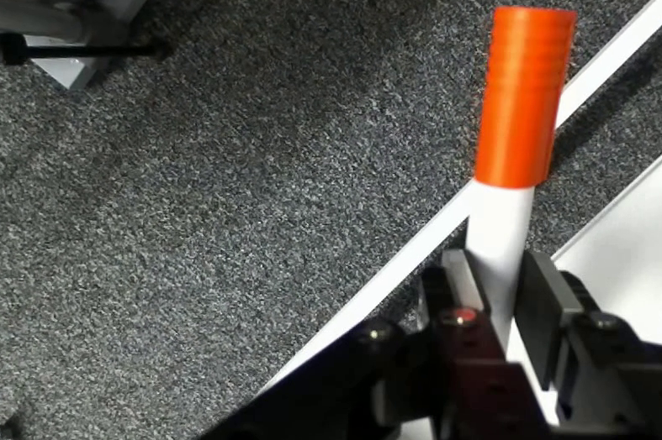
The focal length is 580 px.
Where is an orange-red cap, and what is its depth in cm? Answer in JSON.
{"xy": [532, 30], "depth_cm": 14.2}
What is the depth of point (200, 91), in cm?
87.1
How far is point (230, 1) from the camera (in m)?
0.834
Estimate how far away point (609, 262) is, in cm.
26.0
